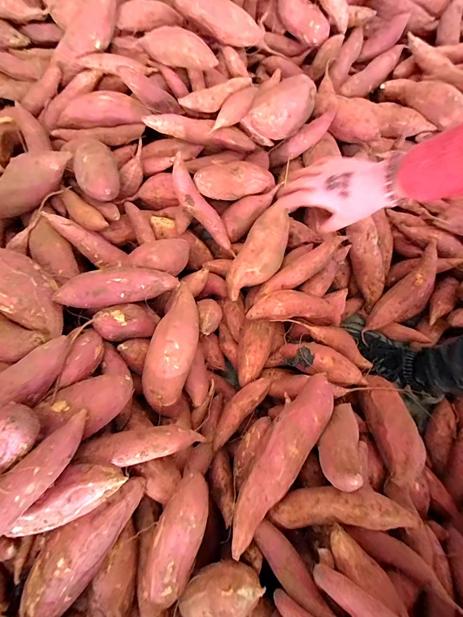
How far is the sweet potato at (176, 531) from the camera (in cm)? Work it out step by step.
Opposite edges: (198, 471), (154, 604)
True size ~ 15.6 cm
Size in pixels = sqrt((198 - 154)**2 + (604 - 471)**2) = 140 px
Focal length ~ 300 px
Depth = focal length * true size / size in pixels = 300 * 15.6 / 140 = 33.4 cm
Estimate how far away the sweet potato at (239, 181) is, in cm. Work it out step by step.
Opposite edges: (194, 184), (273, 177)
True size ~ 14.1 cm
Size in pixels = sqrt((273 - 194)**2 + (184 - 177)**2) = 79 px
Depth = focal length * true size / size in pixels = 300 * 14.1 / 79 = 53.5 cm
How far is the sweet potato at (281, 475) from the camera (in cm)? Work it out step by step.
Opposite edges: (328, 381), (231, 548)
True size ~ 24.8 cm
Size in pixels = sqrt((328 - 231)**2 + (548 - 381)**2) = 193 px
Depth = focal length * true size / size in pixels = 300 * 24.8 / 193 = 38.5 cm
